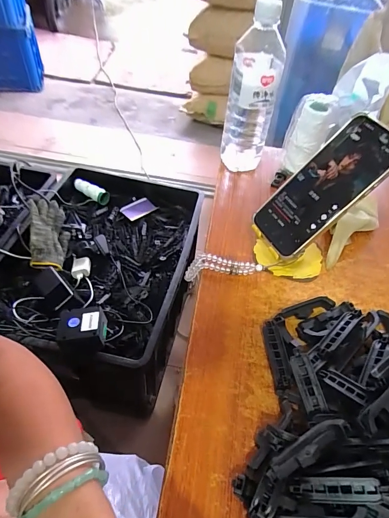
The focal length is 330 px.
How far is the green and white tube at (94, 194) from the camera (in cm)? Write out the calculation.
Endpoints: (74, 181), (109, 201)
True size: about 12.0 cm
Apparent size = sqrt((109 - 74)^2 + (201 - 181)^2) = 40 px
Distance = focal length * true size / apparent size = 330 * 12.0 / 40 = 99.0 cm
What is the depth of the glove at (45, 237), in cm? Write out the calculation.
Endpoints: (44, 198), (46, 266)
True size: about 17.0 cm
Apparent size = sqrt((46 - 44)^2 + (266 - 198)^2) = 68 px
Distance = focal length * true size / apparent size = 330 * 17.0 / 68 = 82.5 cm
